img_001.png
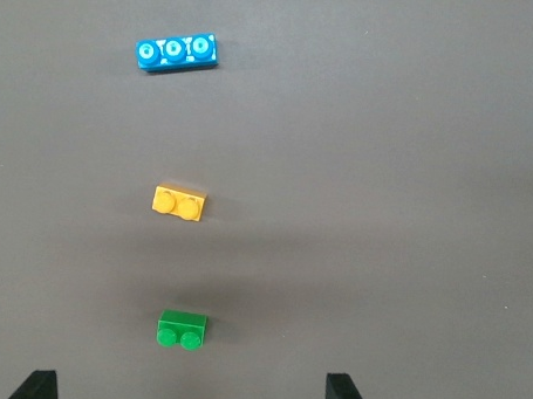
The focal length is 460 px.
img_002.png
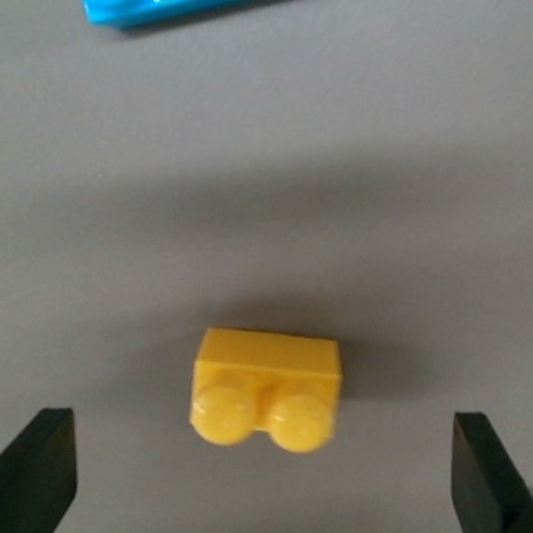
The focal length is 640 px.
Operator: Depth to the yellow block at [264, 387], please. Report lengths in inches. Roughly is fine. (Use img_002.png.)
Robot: Approximately 11 inches.
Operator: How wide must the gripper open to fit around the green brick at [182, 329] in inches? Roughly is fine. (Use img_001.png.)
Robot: Approximately 2 inches.
